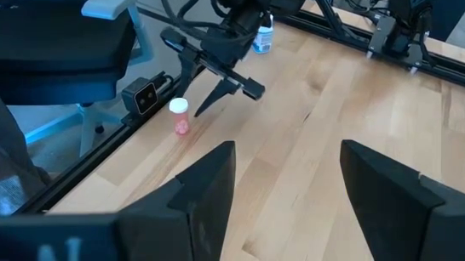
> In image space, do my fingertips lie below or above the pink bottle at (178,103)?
Below.
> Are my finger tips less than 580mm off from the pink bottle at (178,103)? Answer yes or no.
Yes.
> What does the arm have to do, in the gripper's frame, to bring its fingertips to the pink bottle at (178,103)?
Left: 142mm, down: 84mm, forward: 293mm.
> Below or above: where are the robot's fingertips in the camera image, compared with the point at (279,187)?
Above.
